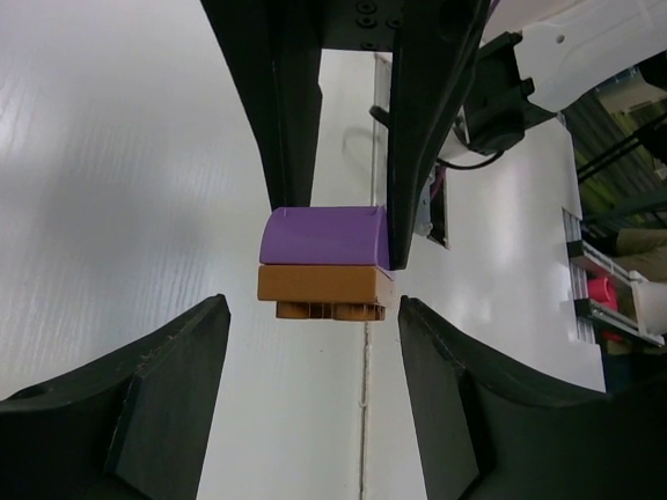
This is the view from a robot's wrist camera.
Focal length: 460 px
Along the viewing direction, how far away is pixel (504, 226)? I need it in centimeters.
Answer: 65.9 centimeters
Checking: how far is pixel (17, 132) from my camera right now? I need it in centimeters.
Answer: 25.6 centimeters
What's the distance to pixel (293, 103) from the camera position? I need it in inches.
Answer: 5.4 inches
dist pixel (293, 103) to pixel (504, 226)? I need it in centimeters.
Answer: 58.2 centimeters
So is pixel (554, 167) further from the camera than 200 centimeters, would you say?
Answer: No
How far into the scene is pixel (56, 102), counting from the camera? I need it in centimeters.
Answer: 27.4 centimeters
